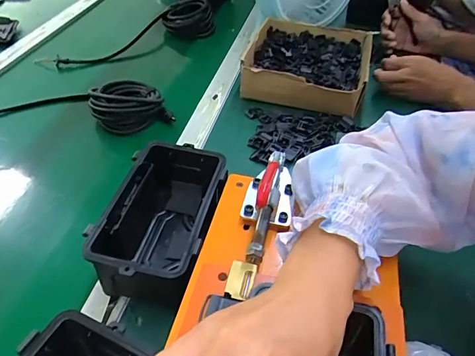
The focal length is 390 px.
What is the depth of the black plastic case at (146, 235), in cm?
43.8
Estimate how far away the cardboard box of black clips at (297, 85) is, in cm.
72.4
